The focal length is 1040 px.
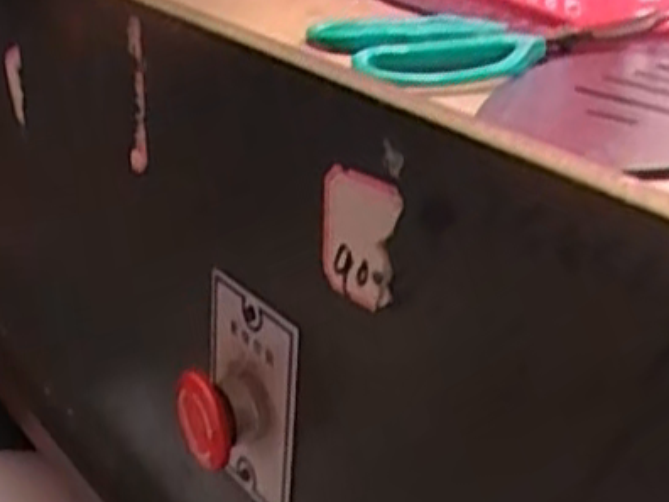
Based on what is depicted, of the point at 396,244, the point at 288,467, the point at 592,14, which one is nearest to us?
the point at 396,244

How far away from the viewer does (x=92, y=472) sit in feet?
1.89

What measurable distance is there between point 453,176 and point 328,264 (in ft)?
0.23

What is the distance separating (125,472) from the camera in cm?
55.4

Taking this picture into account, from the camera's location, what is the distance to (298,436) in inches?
16.18

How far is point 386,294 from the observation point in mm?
339

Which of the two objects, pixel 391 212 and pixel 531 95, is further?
pixel 531 95

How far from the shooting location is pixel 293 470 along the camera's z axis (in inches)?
16.42

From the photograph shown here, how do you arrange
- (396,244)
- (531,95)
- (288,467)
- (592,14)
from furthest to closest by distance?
1. (592,14)
2. (288,467)
3. (531,95)
4. (396,244)

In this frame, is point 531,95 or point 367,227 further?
point 531,95

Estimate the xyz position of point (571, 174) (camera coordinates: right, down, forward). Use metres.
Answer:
(0.059, -0.019, 0.265)

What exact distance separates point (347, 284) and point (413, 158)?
5.9 centimetres

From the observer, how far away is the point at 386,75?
0.40m

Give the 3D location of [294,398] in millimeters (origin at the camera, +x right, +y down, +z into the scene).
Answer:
(-15, 57, 402)

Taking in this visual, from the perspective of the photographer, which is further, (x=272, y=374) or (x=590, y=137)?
(x=272, y=374)

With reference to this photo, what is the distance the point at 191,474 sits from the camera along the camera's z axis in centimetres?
50.1

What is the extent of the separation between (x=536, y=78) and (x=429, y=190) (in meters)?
0.10

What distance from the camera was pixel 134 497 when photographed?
0.55m

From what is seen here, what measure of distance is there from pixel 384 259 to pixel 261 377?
0.10 metres

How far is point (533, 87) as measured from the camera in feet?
1.27

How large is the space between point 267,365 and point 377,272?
0.09 metres

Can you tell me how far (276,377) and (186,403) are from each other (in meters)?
0.04

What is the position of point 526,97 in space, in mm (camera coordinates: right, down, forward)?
(68, -55, 376)
